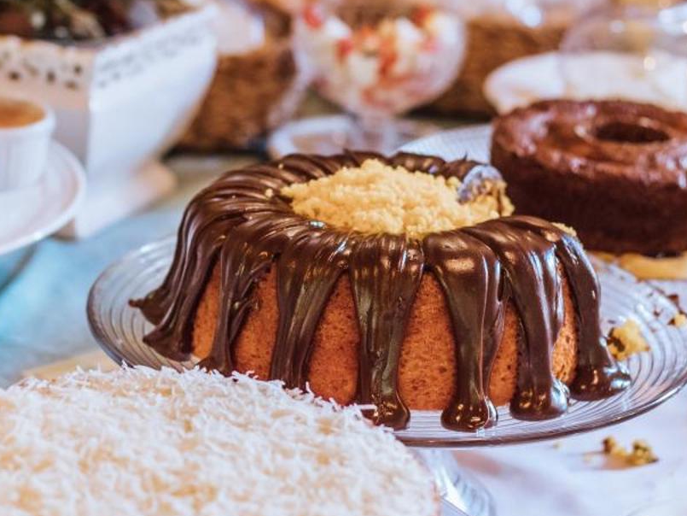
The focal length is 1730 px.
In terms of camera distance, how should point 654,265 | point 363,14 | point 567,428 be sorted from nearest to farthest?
point 567,428, point 654,265, point 363,14

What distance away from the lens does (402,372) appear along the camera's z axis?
1.27 m

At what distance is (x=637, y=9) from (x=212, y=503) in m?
1.33

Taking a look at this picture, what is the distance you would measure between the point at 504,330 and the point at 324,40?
718mm

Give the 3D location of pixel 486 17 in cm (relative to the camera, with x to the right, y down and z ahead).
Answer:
(18, -30, 216)

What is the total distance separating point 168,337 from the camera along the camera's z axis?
1320 millimetres

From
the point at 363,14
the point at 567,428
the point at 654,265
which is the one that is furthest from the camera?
the point at 363,14

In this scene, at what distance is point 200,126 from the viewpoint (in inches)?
79.3

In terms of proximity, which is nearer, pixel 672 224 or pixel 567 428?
pixel 567 428

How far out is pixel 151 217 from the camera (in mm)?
1851

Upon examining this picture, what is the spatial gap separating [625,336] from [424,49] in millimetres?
634

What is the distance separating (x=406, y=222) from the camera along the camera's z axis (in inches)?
52.0

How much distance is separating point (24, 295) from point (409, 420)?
0.54 metres

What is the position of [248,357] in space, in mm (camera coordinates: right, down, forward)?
(-71, 75, 1300)

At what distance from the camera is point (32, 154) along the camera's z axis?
158 cm

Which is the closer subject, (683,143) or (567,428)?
(567,428)

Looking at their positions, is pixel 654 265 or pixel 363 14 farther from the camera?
pixel 363 14

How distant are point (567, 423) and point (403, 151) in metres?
0.39

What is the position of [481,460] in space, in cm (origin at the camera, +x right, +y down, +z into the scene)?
(11, 16, 143)

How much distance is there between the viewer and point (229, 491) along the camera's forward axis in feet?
3.20

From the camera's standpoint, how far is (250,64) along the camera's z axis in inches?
77.5

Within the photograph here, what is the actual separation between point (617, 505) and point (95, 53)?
689mm

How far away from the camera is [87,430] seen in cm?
102
